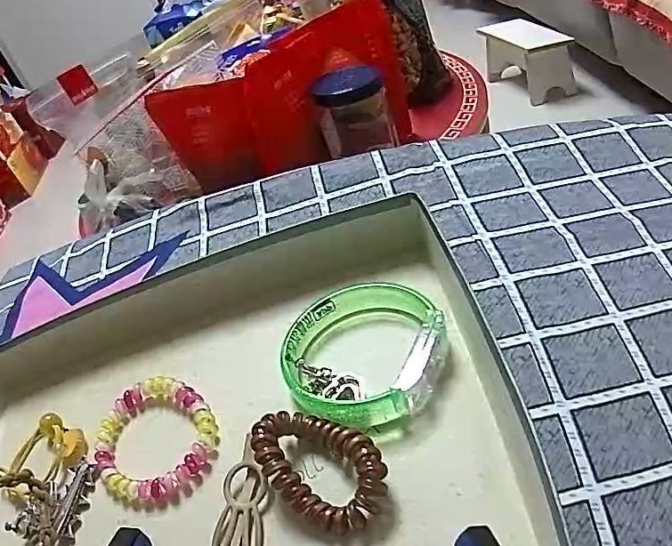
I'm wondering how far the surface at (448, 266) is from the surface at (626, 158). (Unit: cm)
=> About 17.8 centimetres.
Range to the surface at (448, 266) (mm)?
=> About 246 millimetres.
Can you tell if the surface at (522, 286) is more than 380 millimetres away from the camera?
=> No.
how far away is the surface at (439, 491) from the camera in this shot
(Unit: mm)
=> About 190 millimetres.
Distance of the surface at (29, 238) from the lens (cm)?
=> About 192.6 centimetres.
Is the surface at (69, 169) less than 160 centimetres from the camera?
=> No.
